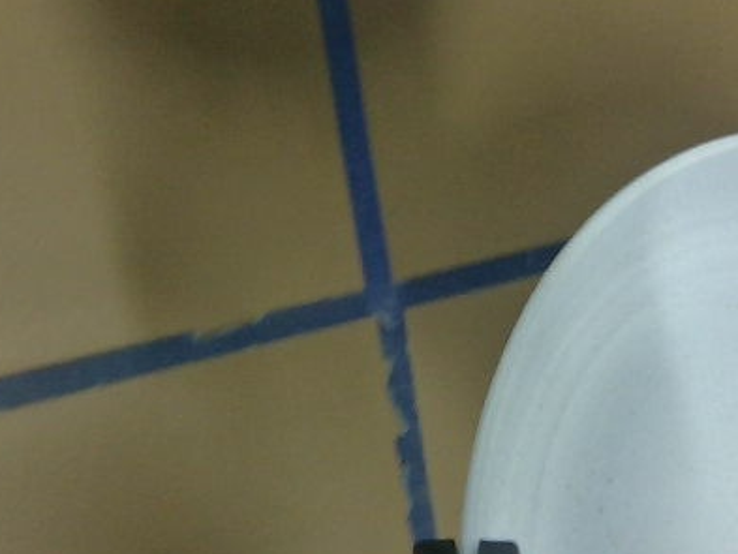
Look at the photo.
Depth check: is point <624, 489> in front of point <209, 476> from the camera's point of view? Yes or no?
Yes.
Depth check: is point <607, 519> in front of point <421, 369> from the camera's point of view? Yes or no?
Yes.
Depth check: is point <707, 72> in front of point <30, 487> from the camera's point of view? Yes or no?
No.
